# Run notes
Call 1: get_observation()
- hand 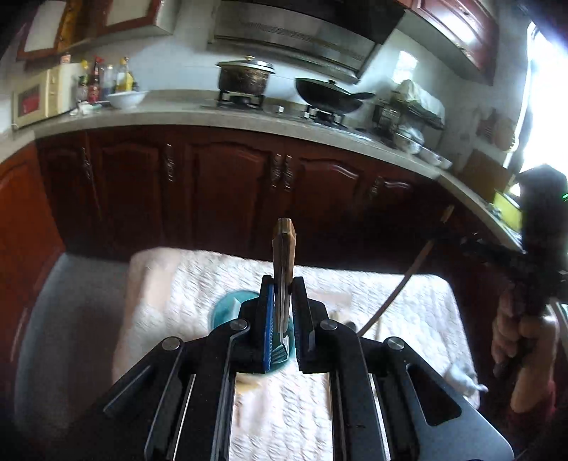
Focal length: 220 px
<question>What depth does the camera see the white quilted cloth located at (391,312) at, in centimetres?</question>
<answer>Close to 48.0 centimeters.</answer>
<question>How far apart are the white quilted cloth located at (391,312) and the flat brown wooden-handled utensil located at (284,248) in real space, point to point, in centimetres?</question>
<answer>My estimate is 51.3 centimeters.</answer>
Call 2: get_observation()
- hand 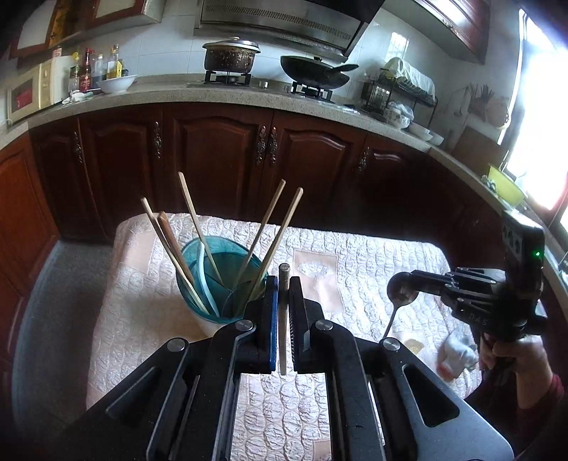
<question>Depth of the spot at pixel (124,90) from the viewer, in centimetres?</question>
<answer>Looks like 57.5 centimeters.</answer>
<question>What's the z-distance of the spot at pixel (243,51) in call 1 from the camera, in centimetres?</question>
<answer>87.5 centimeters or so.</answer>
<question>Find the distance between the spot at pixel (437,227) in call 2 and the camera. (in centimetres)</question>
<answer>The depth is 86.4 centimeters.</answer>
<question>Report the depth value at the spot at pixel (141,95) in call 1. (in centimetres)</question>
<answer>Roughly 62.1 centimeters from the viewpoint.</answer>
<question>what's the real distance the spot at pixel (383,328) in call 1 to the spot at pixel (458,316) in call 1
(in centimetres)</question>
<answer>Close to 28.5 centimeters.</answer>
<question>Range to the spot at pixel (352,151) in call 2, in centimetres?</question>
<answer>It's about 84.9 centimeters away.</answer>
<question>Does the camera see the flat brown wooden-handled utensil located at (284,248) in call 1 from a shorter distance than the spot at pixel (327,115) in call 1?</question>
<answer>yes</answer>
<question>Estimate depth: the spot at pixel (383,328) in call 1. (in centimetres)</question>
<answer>The camera is 44.9 centimeters from the spot at pixel (383,328) in call 1.</answer>
